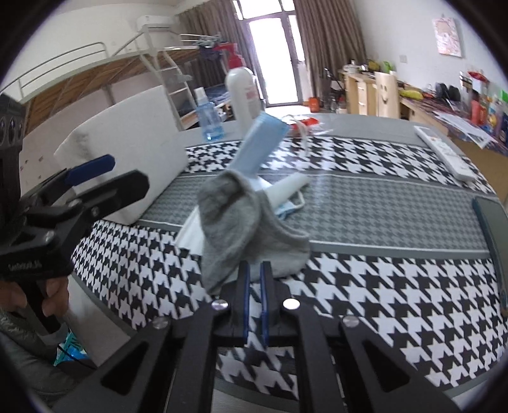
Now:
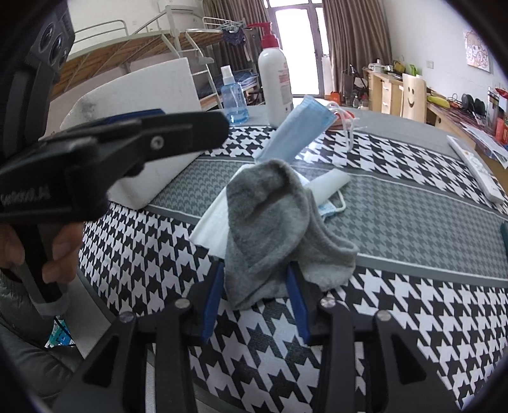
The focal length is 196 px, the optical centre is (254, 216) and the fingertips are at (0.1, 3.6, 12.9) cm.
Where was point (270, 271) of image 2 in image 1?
[236, 259]
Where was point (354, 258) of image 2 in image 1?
[307, 243]
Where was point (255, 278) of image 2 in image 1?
[223, 265]
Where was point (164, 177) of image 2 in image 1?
[150, 195]
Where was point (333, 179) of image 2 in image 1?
[292, 181]
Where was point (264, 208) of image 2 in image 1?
[226, 209]
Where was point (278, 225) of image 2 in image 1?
[238, 221]
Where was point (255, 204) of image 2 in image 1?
[219, 206]
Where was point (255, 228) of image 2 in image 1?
[221, 225]
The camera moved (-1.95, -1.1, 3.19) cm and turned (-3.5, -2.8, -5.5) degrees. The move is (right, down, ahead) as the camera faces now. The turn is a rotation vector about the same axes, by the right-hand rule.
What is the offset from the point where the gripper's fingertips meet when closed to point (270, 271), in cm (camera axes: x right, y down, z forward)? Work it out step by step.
Same point in image 1: (236, 259)
Lens distortion: small
Corrected for the turn = (236, 259) rotated by (3.5, 2.8, 5.5) degrees = (242, 245)
Disparity in x = 242 − 270 = -28 px
Pixels from centre = 242 − 254 = -12 px
Depth = (focal length × move right − pixels from centre × move ahead) ÷ disparity = (196 × (-1.95) − (-12) × 3.19) ÷ (-28) = (-382.2 − (-38.28)) ÷ (-28) = -343.92 ÷ (-28) = 12.3 cm
Right of the camera ≈ 1.1 cm
Down from the camera ≈ 3.6 cm
From the fingertips = (right, down, depth) − fingertips = (1.1, 3.6, 12.3) − (0.1, 3.6, 12.9) = (1.0, 0.0, -0.6) cm
If I closed now, would that point be between the fingertips? yes
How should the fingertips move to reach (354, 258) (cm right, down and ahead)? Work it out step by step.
Same point in image 1: (307, 243)
Lens distortion: too large to triangulate
Estimated depth ≈ 11.8 cm
Right of the camera ≈ 6.8 cm
Down from the camera ≈ 2.8 cm
From the fingertips = (right, down, depth) − fingertips = (6.8, 2.8, 11.8) − (0.1, 3.6, 12.9) = (6.7, -0.8, -1.1) cm
If I closed now, would that point be between the fingertips? no
